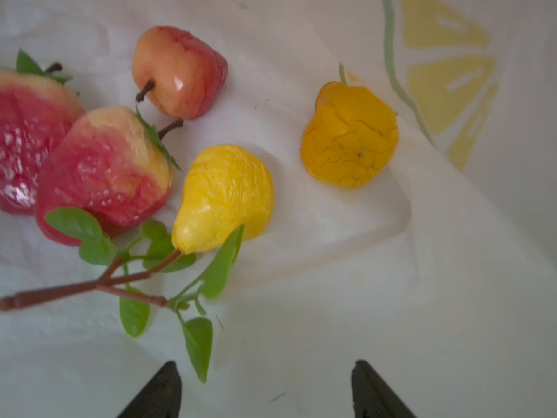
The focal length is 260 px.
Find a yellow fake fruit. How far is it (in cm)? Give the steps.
Location: (227, 190)
Opposite edges: (215, 247), (240, 147)
Size in the image = √((240 − 215)² + (247 − 147)²) = 103 px
Actual size ≈ 5.8 cm
Distance = focal length × actual size ÷ size in the image = 260 × 5.8 ÷ 103 = 14.6 cm
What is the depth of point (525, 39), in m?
0.275
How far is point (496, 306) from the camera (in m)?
0.206
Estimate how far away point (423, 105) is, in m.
0.264
